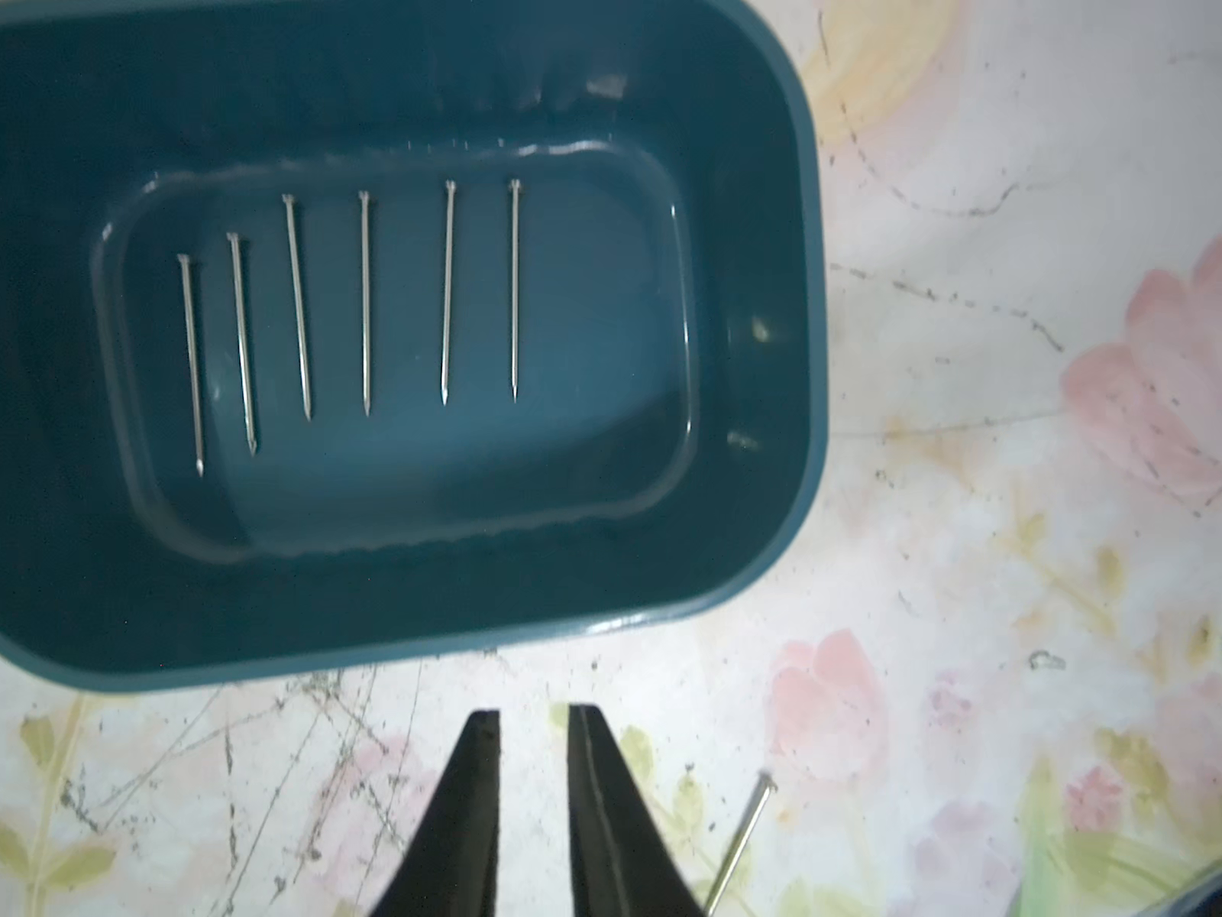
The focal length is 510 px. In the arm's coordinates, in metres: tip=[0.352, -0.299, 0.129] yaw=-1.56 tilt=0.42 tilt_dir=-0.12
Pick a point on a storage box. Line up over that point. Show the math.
Storage box: at (9, 396)
Spot straight below the gripper: (527, 631)
Error right in the picture ~ -0.154 m
Error up in the picture ~ 0.064 m
Picture right, in the arm's axes = (cos(yaw), sin(yaw)) = (cos(-1.56), sin(-1.56)) = (0.011, -1.000)
Picture up, in the arm's axes = (-sin(yaw), cos(yaw)) = (1.000, 0.011)
Move = error right * picture right + error up * picture up = -0.154 * (0.011, -1.000) + 0.064 * (1.000, 0.011) = (0.062, 0.155) m
New position = tip + move = (0.352, -0.299) + (0.062, 0.155) = (0.414, -0.144) m
Distance to move = sqrt(0.062**2 + 0.155**2) = 0.167 m
Already lined up (within 0.02 m)? 0.167 >= 0.02, so no
